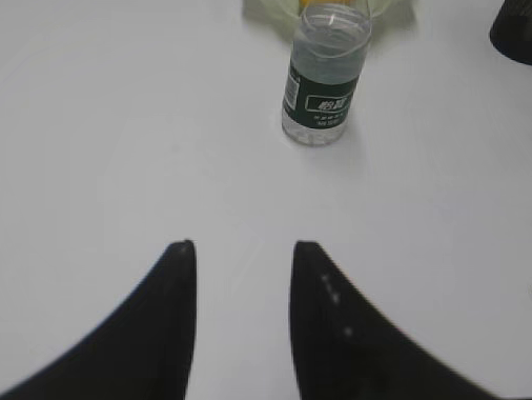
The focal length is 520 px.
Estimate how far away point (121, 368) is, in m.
0.070
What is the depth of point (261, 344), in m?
0.339
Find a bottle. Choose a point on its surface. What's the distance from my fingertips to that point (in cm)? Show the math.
Where the fingertips would meet: pixel (243, 292), depth ~ 12.0 cm
Bottle: pixel (332, 35), depth ~ 37.2 cm
Forward = object depth - fingertip depth = 37.2 - 12.0 = 25.2 cm
Right of the fingertips ~ 7.0 cm
Down from the fingertips ~ -11.0 cm
Total distance = sqrt(forward**2 + right**2 + down**2) = sqrt(25.2**2 + 7.0**2 + (-11.0)**2) = 28.4 cm
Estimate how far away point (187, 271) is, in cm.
10.2
